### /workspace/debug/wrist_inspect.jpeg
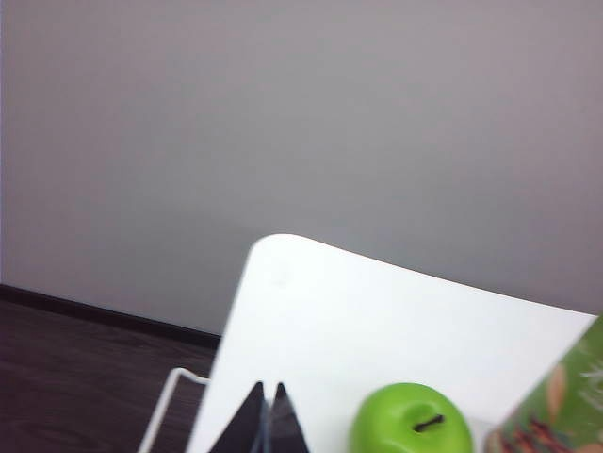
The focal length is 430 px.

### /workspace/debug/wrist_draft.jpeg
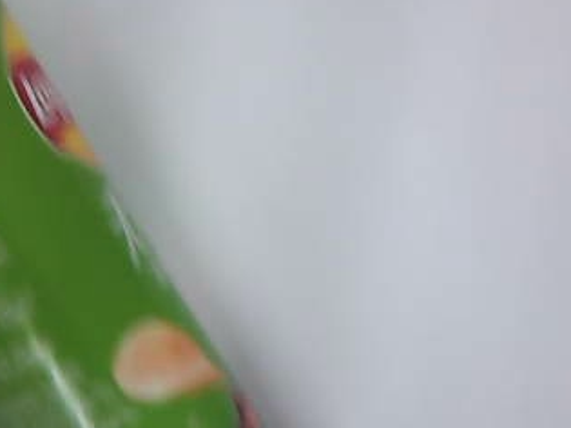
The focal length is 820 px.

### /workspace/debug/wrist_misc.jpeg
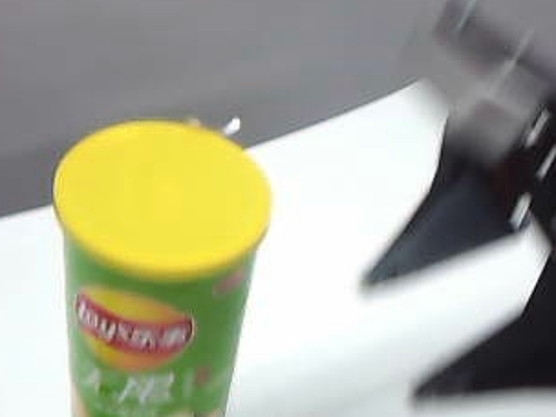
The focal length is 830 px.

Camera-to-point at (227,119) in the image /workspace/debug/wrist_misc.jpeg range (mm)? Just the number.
1082
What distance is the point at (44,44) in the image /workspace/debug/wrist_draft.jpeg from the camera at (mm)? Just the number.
242
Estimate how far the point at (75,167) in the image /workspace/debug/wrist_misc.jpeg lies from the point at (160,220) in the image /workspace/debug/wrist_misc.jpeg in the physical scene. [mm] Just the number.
34
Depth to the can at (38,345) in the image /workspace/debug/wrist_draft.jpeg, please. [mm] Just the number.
180
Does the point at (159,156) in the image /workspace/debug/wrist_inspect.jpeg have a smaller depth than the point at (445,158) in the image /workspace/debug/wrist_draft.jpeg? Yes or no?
No.
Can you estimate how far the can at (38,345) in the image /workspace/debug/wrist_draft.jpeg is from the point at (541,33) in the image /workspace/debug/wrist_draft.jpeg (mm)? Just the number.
195
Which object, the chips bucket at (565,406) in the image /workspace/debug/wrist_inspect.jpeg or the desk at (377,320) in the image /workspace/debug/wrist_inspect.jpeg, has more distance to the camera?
desk
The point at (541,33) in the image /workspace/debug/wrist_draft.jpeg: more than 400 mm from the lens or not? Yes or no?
No.
